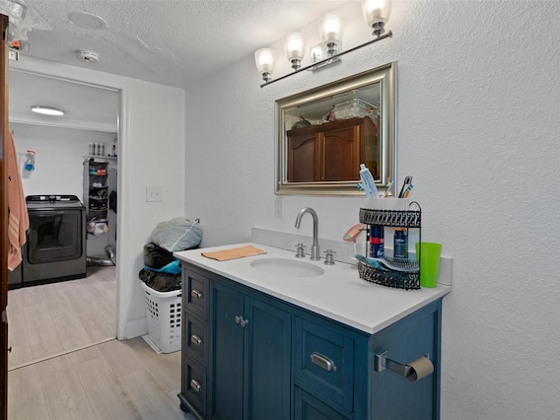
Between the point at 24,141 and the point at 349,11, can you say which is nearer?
the point at 349,11

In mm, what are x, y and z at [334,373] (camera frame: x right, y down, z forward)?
(164, 488, 965)

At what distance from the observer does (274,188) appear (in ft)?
6.38

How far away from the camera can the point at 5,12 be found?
1.40 meters

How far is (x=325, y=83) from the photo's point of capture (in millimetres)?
1645

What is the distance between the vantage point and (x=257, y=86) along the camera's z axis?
206 centimetres

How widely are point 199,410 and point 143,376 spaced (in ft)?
2.21

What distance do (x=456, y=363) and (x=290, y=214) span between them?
3.44 feet

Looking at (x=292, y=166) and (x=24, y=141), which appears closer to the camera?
(x=292, y=166)

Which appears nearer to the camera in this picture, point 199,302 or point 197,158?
point 199,302

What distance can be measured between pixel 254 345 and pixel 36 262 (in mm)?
3822

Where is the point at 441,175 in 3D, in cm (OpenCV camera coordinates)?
(61, -13, 123)

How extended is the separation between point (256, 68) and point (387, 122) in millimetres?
1049

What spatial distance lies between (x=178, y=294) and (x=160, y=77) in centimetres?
164

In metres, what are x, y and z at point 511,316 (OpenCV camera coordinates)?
(0.76, 0.35, 1.07)

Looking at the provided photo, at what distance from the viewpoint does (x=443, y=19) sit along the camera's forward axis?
4.00 feet

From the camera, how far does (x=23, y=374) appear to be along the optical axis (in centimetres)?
204

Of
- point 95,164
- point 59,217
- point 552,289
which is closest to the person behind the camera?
point 552,289

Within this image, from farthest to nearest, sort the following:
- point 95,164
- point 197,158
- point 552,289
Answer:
point 95,164 → point 197,158 → point 552,289

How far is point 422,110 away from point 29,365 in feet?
9.19

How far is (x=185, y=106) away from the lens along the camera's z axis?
279cm

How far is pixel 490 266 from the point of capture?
1.11m

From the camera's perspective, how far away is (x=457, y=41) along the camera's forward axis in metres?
1.18
